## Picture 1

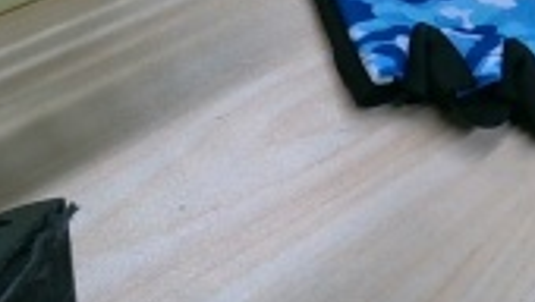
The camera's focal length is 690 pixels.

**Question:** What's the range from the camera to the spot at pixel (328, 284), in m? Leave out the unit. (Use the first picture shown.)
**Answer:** 0.138

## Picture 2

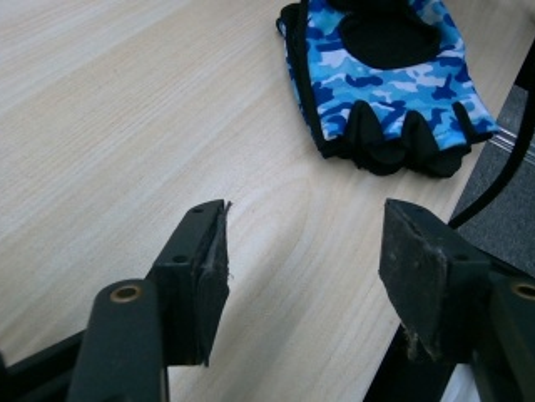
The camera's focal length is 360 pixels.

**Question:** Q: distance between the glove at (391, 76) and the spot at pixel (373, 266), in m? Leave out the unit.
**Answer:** 0.093

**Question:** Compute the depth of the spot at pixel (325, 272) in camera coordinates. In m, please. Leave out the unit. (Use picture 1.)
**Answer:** 0.140

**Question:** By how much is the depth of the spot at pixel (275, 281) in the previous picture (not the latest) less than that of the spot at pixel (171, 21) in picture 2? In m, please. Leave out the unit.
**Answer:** 0.078

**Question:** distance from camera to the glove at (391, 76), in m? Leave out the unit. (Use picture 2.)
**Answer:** 0.174

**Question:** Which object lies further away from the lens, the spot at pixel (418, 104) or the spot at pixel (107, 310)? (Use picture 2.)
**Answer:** spot at pixel (418, 104)

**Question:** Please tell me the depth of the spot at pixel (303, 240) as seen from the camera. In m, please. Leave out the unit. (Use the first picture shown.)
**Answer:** 0.143

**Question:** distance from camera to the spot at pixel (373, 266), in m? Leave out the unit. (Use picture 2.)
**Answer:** 0.147

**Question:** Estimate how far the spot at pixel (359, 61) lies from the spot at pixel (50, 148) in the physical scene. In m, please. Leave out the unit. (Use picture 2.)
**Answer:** 0.147

